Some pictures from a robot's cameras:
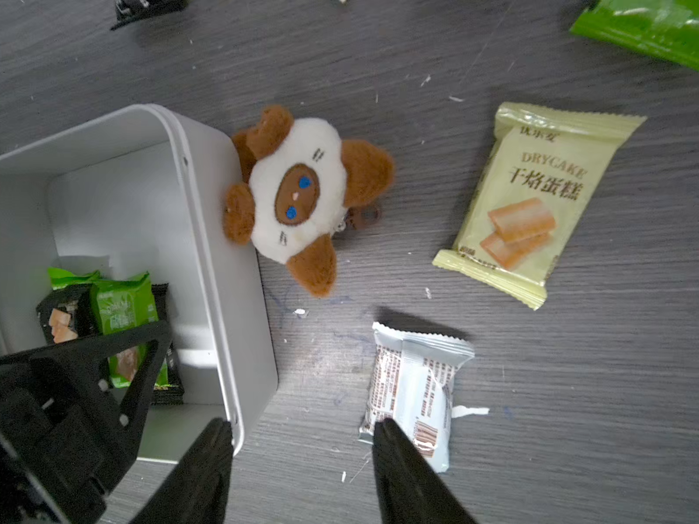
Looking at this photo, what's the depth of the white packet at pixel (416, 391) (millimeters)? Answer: 175
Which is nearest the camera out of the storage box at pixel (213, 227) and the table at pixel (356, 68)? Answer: storage box
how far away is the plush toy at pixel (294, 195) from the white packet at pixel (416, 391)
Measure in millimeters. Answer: 123
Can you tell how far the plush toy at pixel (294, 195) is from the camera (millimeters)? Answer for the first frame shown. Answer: 147
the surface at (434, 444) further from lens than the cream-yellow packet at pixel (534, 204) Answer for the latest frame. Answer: yes
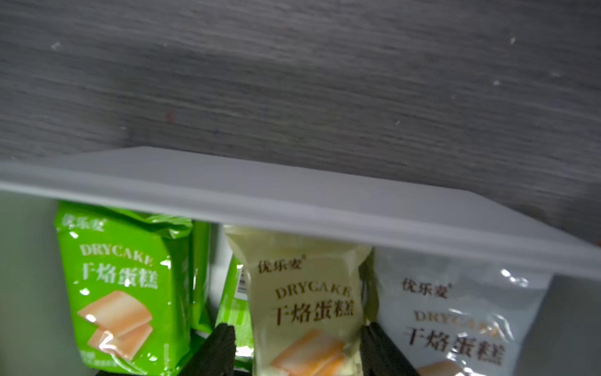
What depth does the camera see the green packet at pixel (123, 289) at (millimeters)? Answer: 89
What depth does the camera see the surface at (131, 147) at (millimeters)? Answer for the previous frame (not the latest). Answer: 182
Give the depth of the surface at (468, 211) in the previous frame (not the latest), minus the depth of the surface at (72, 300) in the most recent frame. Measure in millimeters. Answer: 73
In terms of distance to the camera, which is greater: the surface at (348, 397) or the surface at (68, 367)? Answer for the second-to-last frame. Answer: surface at (348, 397)
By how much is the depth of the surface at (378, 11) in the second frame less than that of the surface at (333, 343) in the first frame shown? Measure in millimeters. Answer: 104
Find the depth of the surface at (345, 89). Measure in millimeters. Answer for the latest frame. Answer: 99
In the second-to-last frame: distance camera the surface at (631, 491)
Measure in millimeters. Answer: 180
